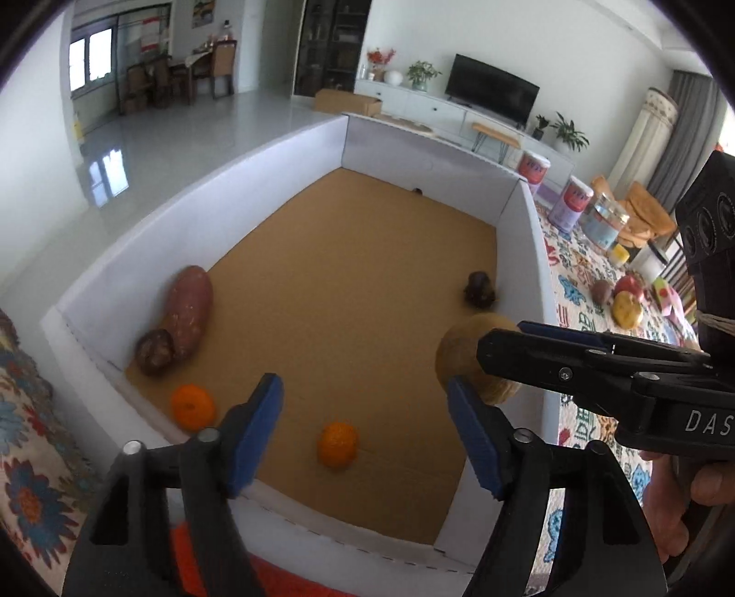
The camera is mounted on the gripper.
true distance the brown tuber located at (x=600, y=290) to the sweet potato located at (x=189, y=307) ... 54.0 cm
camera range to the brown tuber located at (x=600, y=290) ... 34.0 cm
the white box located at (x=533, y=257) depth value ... 22.1 cm
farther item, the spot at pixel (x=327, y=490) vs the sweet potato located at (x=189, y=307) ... the sweet potato located at (x=189, y=307)
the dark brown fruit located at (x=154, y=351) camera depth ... 16.8 cm
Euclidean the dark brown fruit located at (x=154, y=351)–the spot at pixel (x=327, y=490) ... 15.9 cm
